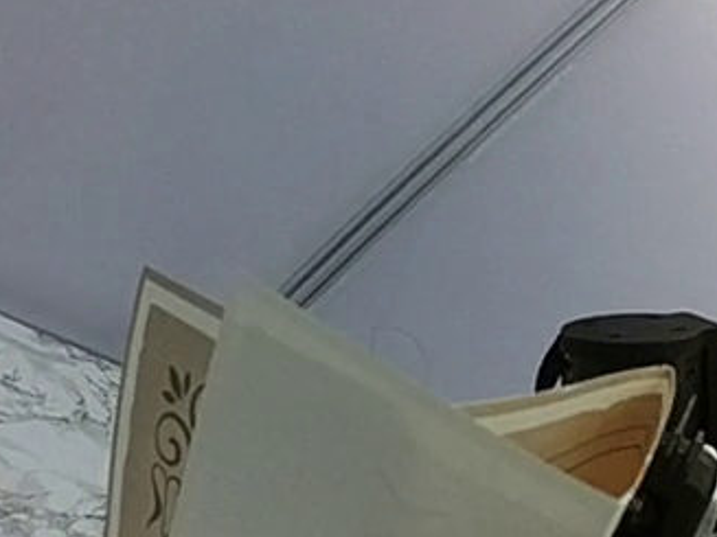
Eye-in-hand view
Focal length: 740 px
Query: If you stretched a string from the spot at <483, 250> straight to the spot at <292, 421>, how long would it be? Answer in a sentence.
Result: From the spot at <483, 250> to the spot at <292, 421> it is 76.9 cm.
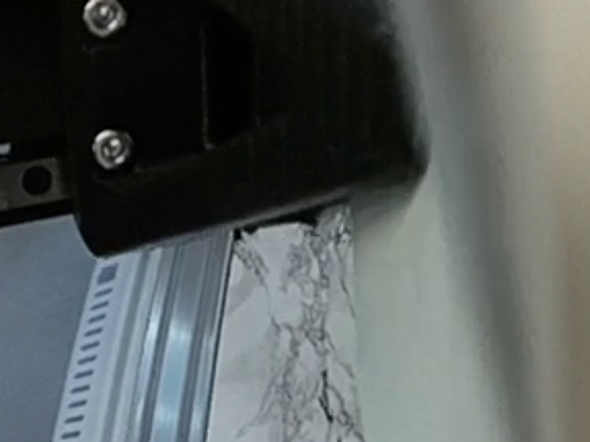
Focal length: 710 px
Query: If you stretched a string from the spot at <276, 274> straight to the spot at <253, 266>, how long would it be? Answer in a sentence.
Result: From the spot at <276, 274> to the spot at <253, 266> it is 2.0 cm.
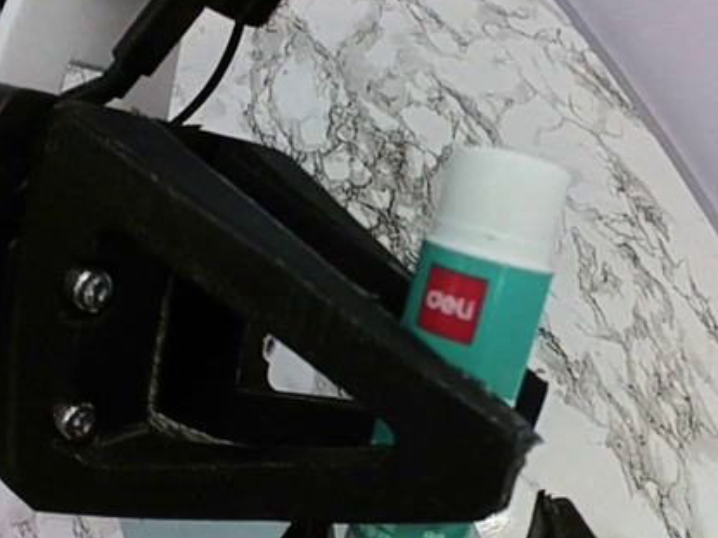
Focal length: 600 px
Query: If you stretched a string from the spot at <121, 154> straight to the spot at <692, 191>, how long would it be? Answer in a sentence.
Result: From the spot at <121, 154> to the spot at <692, 191> it is 59.5 cm.
